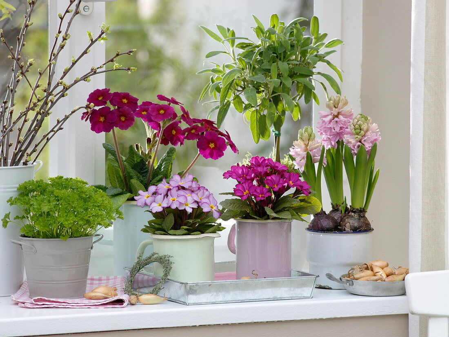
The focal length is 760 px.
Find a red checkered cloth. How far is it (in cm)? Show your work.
Position in the image: (77, 302)
Endpoints: (12, 301), (128, 295)
Span in the image = √((128 - 12)² + (301 - 295)²) = 116 px
True span ≈ 20.2 cm
Distance from the camera = focal length · true span / span in the image = 760 · 20.2 / 116 = 132.3 cm
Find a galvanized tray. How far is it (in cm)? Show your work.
Position in the image: (230, 288)
Endpoints: (133, 287), (313, 288)
Span in the image = √((313 - 133)² + (288 - 287)²) = 180 px
True span ≈ 32.4 cm
Distance from the camera = focal length · true span / span in the image = 760 · 32.4 / 180 = 136.8 cm
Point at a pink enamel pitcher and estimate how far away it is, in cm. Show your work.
Position in the image: (261, 248)
Endpoints: (230, 229), (291, 265)
Span in the image = √((291 - 230)² + (265 - 229)²) = 71 px
True span ≈ 13.1 cm
Distance from the camera = focal length · true span / span in the image = 760 · 13.1 / 71 = 140.2 cm
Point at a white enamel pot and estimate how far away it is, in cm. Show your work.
Position in the image: (336, 254)
Endpoints: (309, 264), (372, 240)
Span in the image = √((372 - 309)² + (264 - 240)²) = 67 px
True span ≈ 13.2 cm
Distance from the camera = focal length · true span / span in the image = 760 · 13.2 / 67 = 149.7 cm
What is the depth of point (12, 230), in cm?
139.9
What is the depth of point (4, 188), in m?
1.392
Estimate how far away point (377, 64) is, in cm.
179.1
